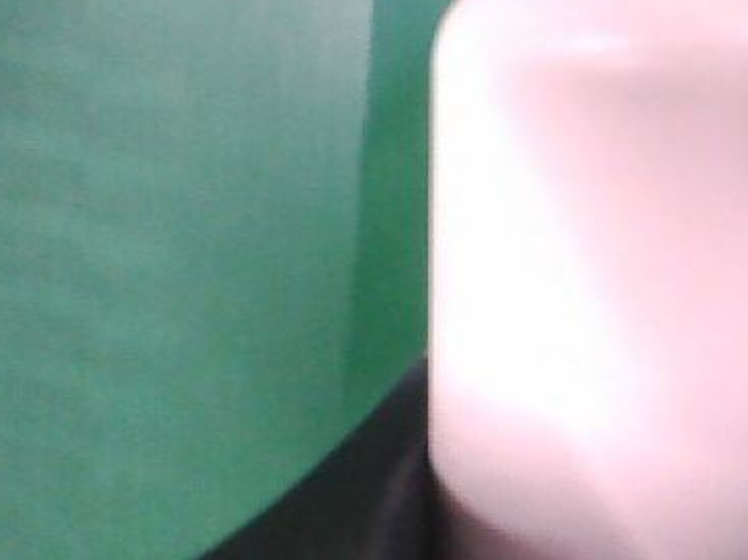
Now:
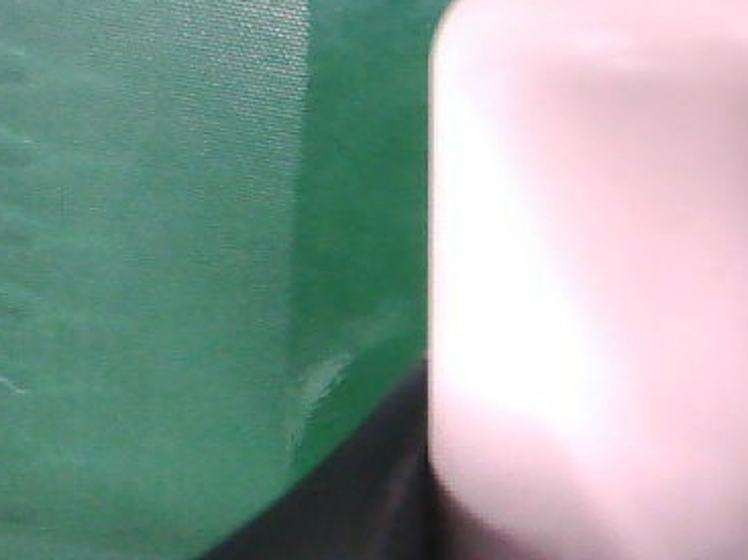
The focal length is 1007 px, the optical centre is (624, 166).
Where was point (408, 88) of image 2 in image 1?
hidden
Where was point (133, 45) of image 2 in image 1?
[190, 207]
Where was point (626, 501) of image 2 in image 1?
moved
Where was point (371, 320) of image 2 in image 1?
hidden
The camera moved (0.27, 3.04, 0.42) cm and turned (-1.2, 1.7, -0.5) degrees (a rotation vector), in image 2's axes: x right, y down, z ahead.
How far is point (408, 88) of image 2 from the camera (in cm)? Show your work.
Same point in image 1: hidden, so can't triangulate
Estimated depth ≈ 22.3 cm
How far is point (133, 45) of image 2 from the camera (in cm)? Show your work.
Same point in image 1: (190, 207)
Lens distortion: small
With the camera's turn undone = (190, 207) rotated by (1.2, -1.7, 0.5) degrees = (154, 182)
Parallax in y = 182 - 45 = 137 px
Pixels from centre = 182 - 166 = 16 px
Depth = (focal length × move down - pixels from centre × move ahead) / parallax = (1007 × 3.04 - 16 × 0.42) / 137 = (3061.28 - 6.72) / 137 = 3054.56 / 137 = 22.3 cm
